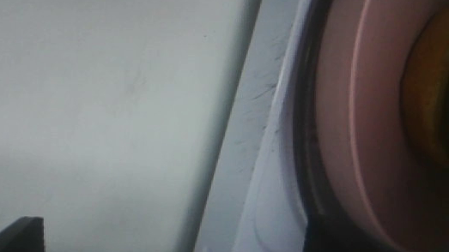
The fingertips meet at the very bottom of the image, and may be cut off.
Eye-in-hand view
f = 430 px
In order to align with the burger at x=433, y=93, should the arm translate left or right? right
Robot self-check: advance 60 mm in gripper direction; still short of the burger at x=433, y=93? yes
